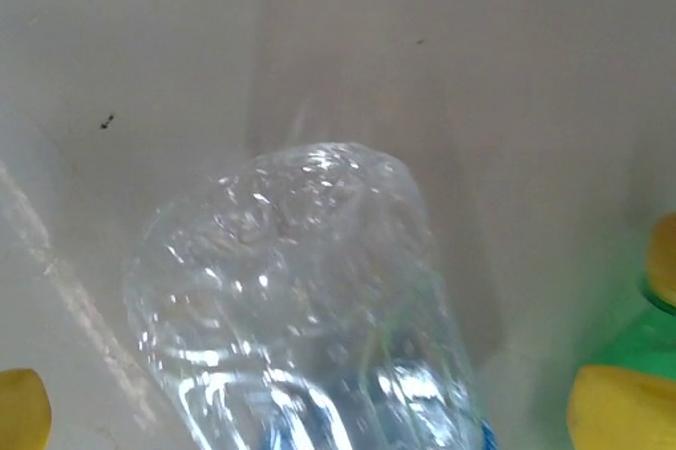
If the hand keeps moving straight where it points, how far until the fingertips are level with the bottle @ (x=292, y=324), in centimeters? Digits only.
3.2
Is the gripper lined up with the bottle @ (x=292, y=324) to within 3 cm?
yep
